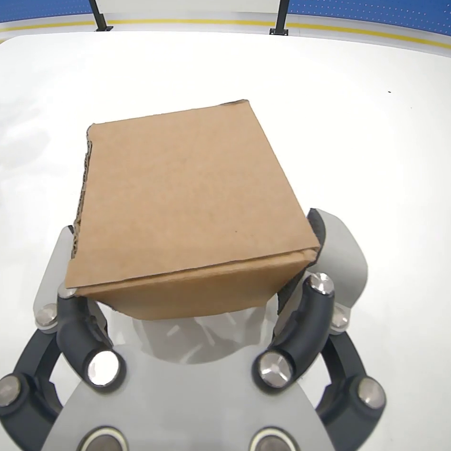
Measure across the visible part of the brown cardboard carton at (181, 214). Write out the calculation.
Real size ≈ 8.4 cm
Opposite edges: (74, 232), (295, 196)
Size in pixels = √((295 − 74)² + (232 − 196)²) = 224 px
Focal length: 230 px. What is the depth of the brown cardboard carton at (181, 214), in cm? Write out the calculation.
Distance = focal length × real size ÷ size in pixels = 230 × 8.4 ÷ 224 = 8.6 cm
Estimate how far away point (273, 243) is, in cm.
7.8
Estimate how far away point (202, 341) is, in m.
0.137
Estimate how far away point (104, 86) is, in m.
0.311
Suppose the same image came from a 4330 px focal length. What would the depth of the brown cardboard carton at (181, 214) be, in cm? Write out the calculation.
Distance = focal length × real size ÷ size in pixels = 4330 × 8.4 ÷ 224 = 162.4 cm
